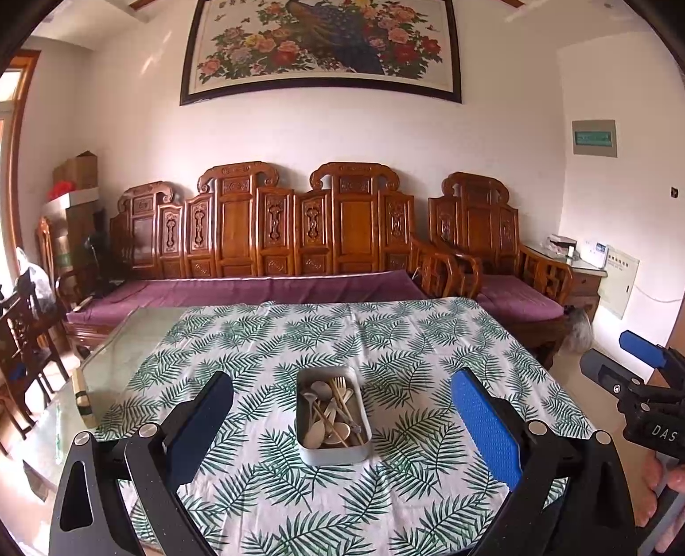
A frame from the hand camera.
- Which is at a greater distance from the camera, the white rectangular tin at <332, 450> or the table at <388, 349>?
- The table is more distant.
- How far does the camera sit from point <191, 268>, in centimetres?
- 151.6 cm from the camera.
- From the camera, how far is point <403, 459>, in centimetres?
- It's 38.4 cm away.
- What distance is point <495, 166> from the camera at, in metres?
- It's about 1.557 m away.
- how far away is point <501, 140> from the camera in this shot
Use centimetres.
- Looks like 149.6 cm.
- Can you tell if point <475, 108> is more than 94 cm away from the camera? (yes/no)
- yes
